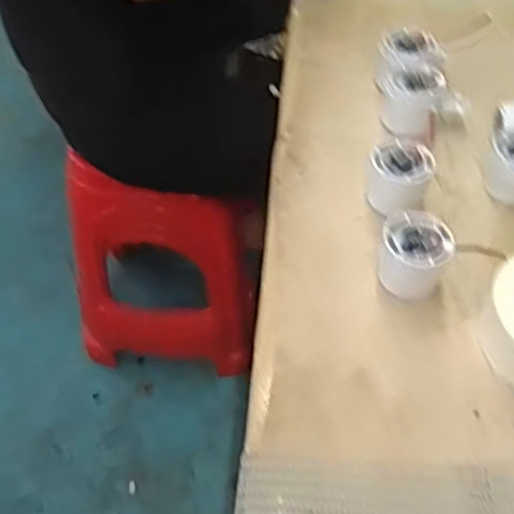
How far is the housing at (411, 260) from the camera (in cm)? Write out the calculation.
Opposite edges: (414, 210), (414, 300)
Physical span ≈ 7.2 cm
Apparent span = 300 − 210 = 90 px
Focal length ≈ 660 px
Depth = focal length × physical span ÷ apparent span = 660 × 7.2 ÷ 90 = 52.8 cm
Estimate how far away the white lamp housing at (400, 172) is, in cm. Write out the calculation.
Opposite edges: (391, 139), (391, 215)
Physical span ≈ 6.7 cm
Apparent span = 215 − 139 = 76 px
Depth = focal length × physical span ÷ apparent span = 660 × 6.7 ÷ 76 = 58.2 cm
